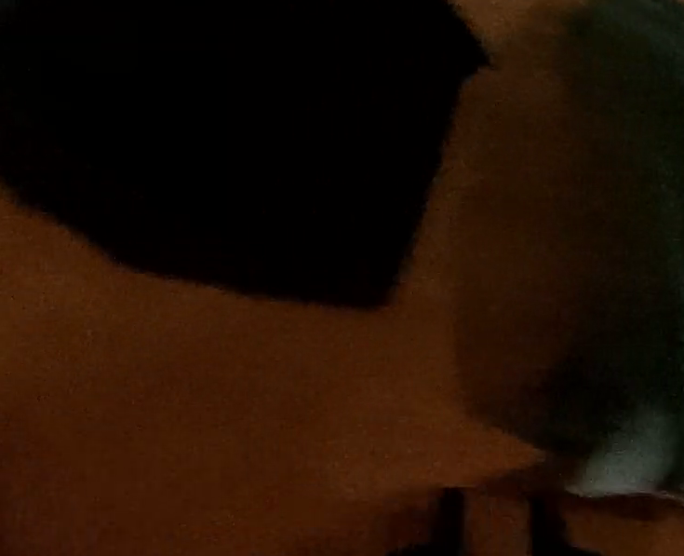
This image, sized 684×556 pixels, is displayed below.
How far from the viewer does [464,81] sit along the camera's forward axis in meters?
0.216

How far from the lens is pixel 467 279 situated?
16.4 cm

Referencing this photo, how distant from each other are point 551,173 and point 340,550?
0.137 meters

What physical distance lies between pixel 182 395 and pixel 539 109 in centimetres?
16.3

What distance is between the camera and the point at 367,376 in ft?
0.482

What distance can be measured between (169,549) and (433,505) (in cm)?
6.4

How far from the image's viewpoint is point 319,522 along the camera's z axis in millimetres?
124

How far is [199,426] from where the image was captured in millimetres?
136

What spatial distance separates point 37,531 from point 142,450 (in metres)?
0.035

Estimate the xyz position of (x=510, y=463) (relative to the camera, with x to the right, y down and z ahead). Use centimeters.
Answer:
(4.1, 4.6, 13.3)

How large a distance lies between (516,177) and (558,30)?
0.391 ft

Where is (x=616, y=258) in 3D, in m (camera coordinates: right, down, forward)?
(0.081, -0.007, 0.156)

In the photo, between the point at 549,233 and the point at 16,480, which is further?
the point at 549,233

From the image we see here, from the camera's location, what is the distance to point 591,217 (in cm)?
16.8

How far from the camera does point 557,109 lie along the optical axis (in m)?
0.205

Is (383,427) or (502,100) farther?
(502,100)

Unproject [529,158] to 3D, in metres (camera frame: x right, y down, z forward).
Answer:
(0.064, -0.043, 0.190)

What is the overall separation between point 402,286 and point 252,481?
0.225 feet

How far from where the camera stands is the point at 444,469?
0.133 metres

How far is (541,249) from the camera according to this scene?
0.167 metres

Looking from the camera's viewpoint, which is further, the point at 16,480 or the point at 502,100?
the point at 502,100
